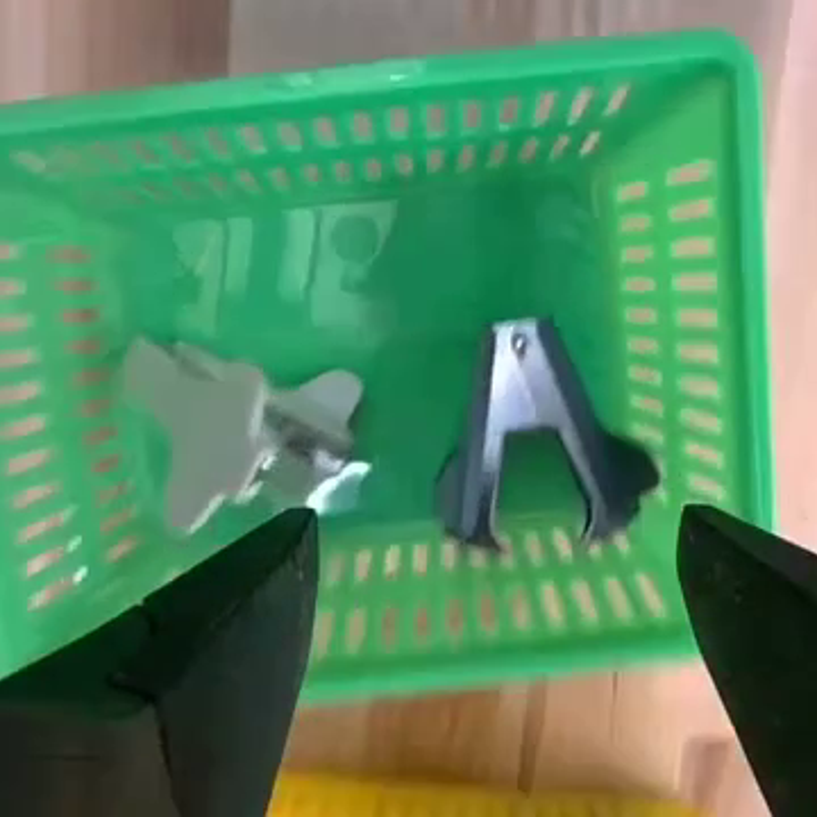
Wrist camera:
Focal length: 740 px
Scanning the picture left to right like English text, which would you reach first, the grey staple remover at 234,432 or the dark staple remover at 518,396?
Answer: the grey staple remover
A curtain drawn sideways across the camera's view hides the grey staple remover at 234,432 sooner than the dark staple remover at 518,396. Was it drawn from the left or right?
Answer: left
